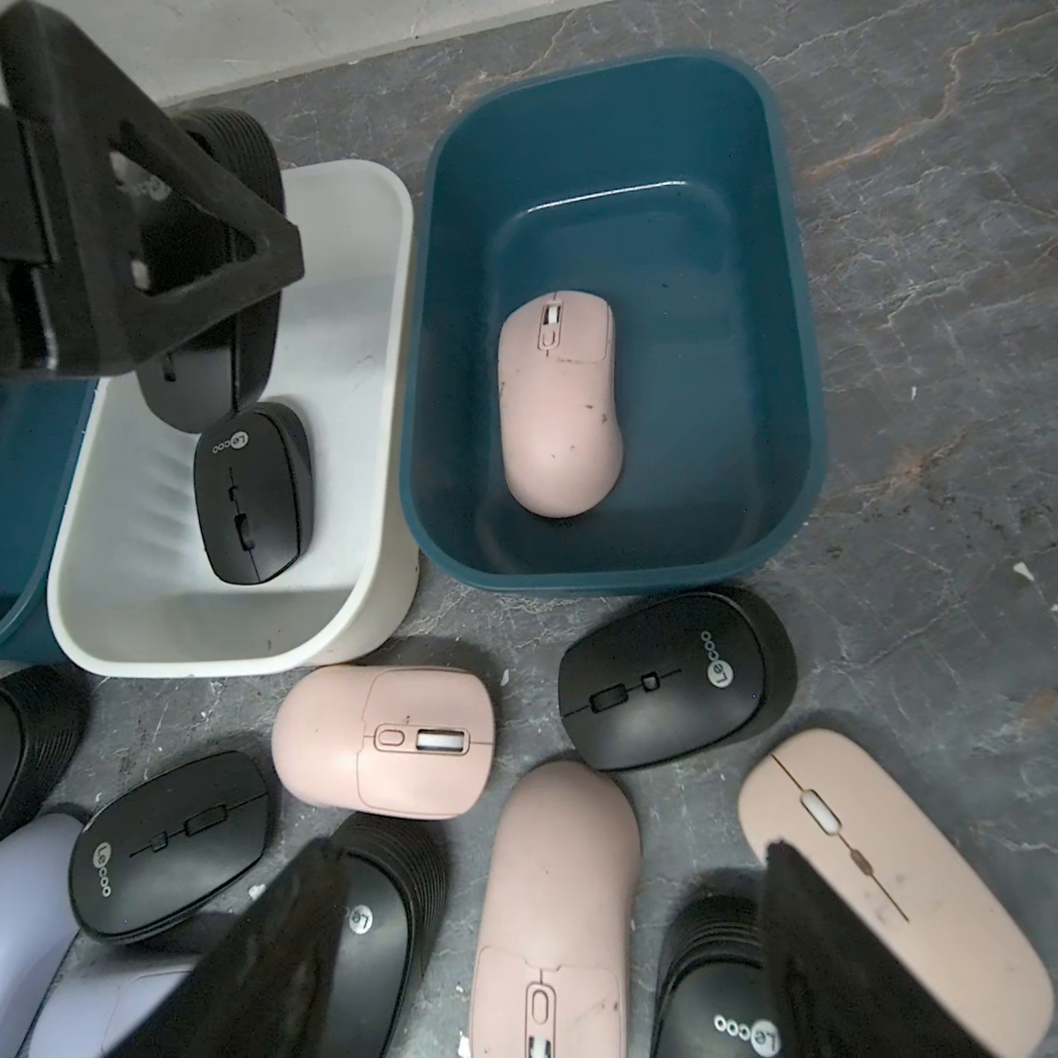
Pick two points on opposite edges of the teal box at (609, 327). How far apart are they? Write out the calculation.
Physical size ≈ 16.6 cm
Edge pixels: (409, 345), (810, 309)
Apparent size = sqrt((810 - 409)^2 + (345 - 309)^2) = 403 px
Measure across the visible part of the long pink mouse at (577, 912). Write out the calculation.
Physical size ≈ 5.5 cm
Edge pixels: (484, 906), (631, 916)
Apparent size = sqrt((631 - 484)^2 + (916 - 906)^2) = 147 px
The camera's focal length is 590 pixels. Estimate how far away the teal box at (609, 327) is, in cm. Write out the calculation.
Distance = focal length * physical size / apparent size = 590 * 16.6 / 403 = 24.3 cm
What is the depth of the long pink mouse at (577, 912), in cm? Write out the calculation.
Distance = focal length * physical size / apparent size = 590 * 5.5 / 147 = 22.1 cm
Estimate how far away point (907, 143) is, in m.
0.32
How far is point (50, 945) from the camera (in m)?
0.28
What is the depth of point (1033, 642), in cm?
23.7
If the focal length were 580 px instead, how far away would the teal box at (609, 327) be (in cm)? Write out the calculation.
Distance = focal length * physical size / apparent size = 580 * 16.6 / 403 = 23.9 cm
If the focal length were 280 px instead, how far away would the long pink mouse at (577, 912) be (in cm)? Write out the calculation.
Distance = focal length * physical size / apparent size = 280 * 5.5 / 147 = 10.5 cm
